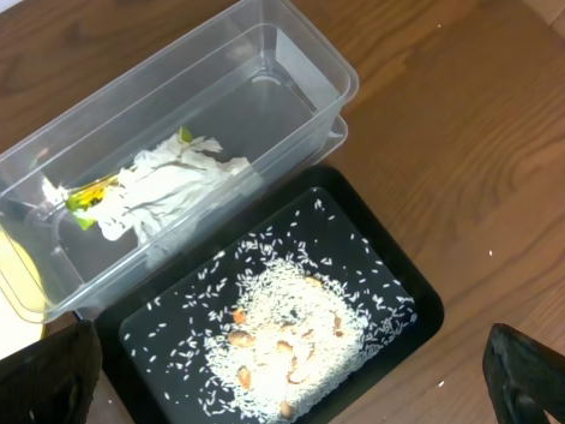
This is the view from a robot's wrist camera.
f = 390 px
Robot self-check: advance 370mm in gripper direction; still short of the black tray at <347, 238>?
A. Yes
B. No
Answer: B. No
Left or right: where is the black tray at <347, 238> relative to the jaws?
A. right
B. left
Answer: A. right
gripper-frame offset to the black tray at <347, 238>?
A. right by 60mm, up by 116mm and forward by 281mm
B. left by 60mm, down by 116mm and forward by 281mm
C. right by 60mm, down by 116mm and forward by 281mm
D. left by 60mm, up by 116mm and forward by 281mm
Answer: C. right by 60mm, down by 116mm and forward by 281mm
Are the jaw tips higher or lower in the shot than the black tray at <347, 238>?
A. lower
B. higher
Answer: A. lower
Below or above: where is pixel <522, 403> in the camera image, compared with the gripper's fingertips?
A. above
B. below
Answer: B. below
